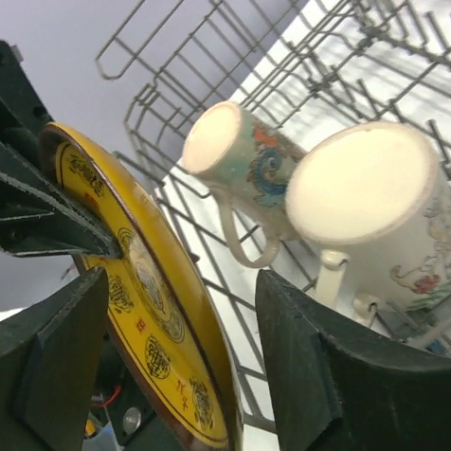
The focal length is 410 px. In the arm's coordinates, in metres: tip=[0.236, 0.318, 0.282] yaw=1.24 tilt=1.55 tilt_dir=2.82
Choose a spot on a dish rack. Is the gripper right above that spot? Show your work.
Dish rack: pixel (424, 63)
Going straight down, the gripper lands at: (415, 417)
Gap right in the image ≈ 0.128 m
Gap up in the image ≈ 0.338 m
Image right, in the arm's axes = (cos(yaw), sin(yaw)) = (cos(1.24), sin(1.24)) = (0.325, 0.946)
Image up, in the arm's axes = (-sin(yaw), cos(yaw)) = (-0.946, 0.325)
Move = gap right * image right + gap up * image up = 0.128 * (0.325, 0.946) + 0.338 * (-0.946, 0.325) = (-0.278, 0.231) m
New position = tip + move = (0.236, 0.318) + (-0.278, 0.231) = (-0.042, 0.549) m
Distance to move = sqrt((-0.278)^2 + 0.231^2) = 0.361 m
Lined up (within 0.02 m)? 0.361 >= 0.02, so no
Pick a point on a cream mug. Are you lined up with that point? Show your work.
Cream mug: pixel (241, 156)
Going straight down, the gripper lands at: (415, 417)
Gap right in the image ≈ -0.033 m
Gap up in the image ≈ 0.183 m
Image right, in the arm's axes = (cos(yaw), sin(yaw)) = (cos(1.24), sin(1.24)) = (0.325, 0.946)
Image up, in the arm's axes = (-sin(yaw), cos(yaw)) = (-0.946, 0.325)
Move = gap right * image right + gap up * image up = -0.033 * (0.325, 0.946) + 0.183 * (-0.946, 0.325) = (-0.184, 0.028) m
New position = tip + move = (0.236, 0.318) + (-0.184, 0.028) = (0.052, 0.346) m
Distance to move = sqrt((-0.184)^2 + 0.028^2) = 0.186 m
Lined up (within 0.02 m)? 0.186 >= 0.02, so no
